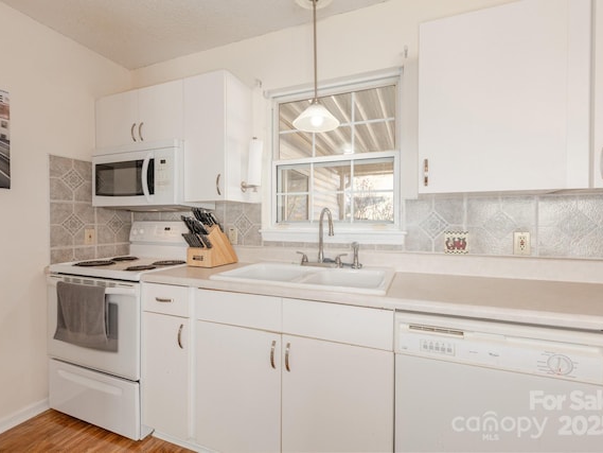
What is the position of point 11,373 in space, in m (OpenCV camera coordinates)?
(-1.74, 0.88, 1.82)

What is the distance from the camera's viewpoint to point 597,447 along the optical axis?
100cm

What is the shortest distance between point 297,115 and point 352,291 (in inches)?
58.9

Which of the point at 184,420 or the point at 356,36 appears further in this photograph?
the point at 356,36

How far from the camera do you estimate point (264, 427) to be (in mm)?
1426

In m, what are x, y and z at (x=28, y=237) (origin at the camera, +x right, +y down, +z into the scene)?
(-1.70, 0.07, 1.89)

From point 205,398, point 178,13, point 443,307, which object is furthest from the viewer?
point 178,13

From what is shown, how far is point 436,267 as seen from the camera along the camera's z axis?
68.7 inches

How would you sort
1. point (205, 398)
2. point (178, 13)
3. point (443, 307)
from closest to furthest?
1. point (443, 307)
2. point (205, 398)
3. point (178, 13)

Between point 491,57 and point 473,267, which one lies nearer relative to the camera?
point 491,57

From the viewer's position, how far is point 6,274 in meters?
1.80

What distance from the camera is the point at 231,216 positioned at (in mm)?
2267

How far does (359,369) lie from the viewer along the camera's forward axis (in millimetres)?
1249

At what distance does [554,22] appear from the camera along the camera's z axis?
48.5 inches

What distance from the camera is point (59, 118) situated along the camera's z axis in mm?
2075

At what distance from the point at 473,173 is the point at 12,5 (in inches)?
108

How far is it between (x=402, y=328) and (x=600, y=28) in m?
1.38

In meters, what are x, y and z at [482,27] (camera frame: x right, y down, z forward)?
(0.78, -0.86, 1.32)

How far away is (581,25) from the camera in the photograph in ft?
3.96

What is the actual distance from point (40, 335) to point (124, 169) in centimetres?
120

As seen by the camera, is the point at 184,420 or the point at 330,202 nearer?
the point at 184,420

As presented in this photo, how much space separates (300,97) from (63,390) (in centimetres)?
244

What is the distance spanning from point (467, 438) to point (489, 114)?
1.29m
